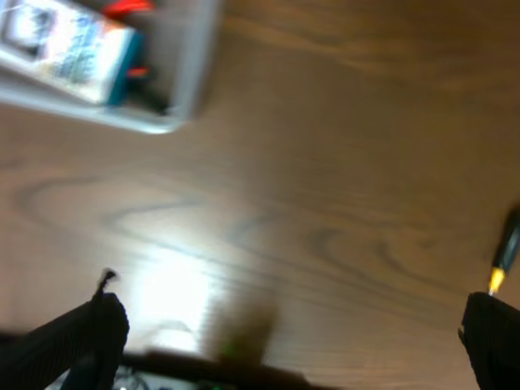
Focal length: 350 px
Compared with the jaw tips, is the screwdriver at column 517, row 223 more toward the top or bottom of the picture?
Top.
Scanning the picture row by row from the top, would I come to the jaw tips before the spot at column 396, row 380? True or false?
True.
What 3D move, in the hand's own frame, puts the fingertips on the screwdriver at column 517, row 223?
253 mm to the right / 124 mm down / 275 mm forward.
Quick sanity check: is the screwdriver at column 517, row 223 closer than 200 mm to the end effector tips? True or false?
False.
